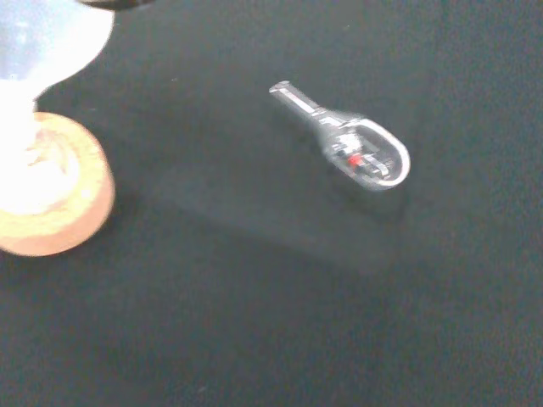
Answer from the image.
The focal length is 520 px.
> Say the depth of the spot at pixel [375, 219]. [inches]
about 13.5 in
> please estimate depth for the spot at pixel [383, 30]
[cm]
about 40.7 cm
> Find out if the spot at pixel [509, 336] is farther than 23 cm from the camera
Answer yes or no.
yes
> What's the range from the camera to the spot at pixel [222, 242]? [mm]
about 321 mm
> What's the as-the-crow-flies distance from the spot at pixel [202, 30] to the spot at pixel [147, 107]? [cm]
about 7.7 cm
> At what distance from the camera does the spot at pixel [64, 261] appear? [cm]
about 30.3 cm
